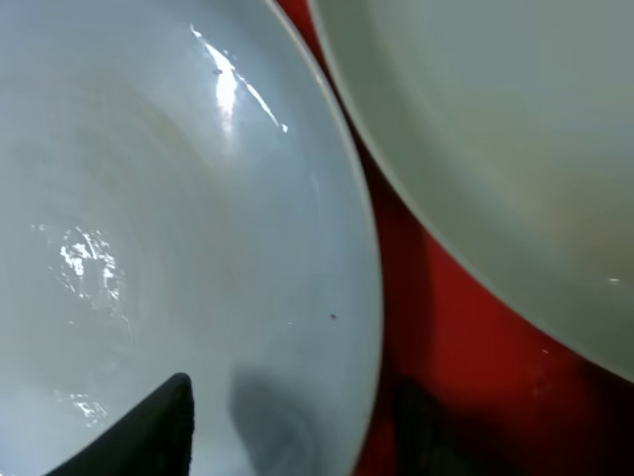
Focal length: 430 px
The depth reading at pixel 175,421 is 3 in.
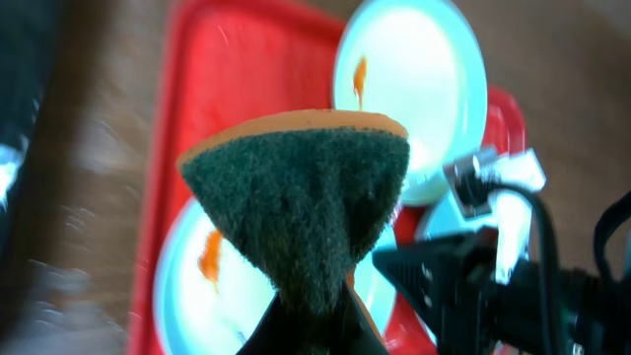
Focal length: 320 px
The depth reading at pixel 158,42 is 8 in.
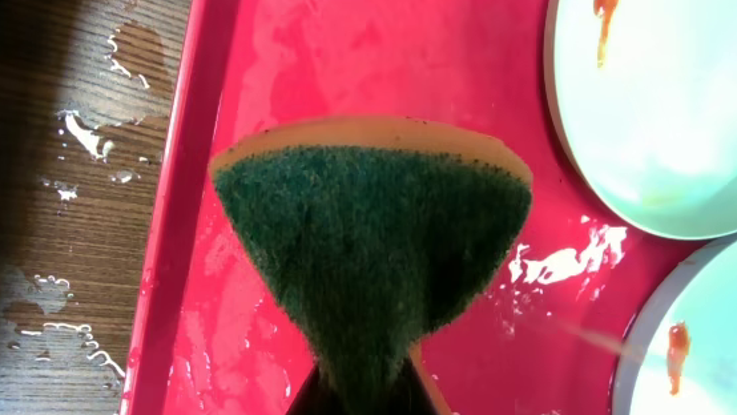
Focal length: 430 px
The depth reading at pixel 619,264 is 9 in.
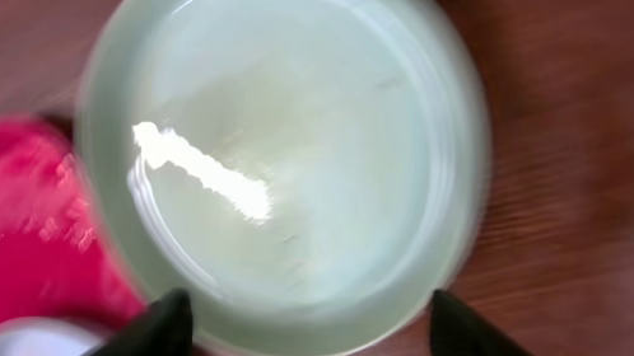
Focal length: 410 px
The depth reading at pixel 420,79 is 6 in.
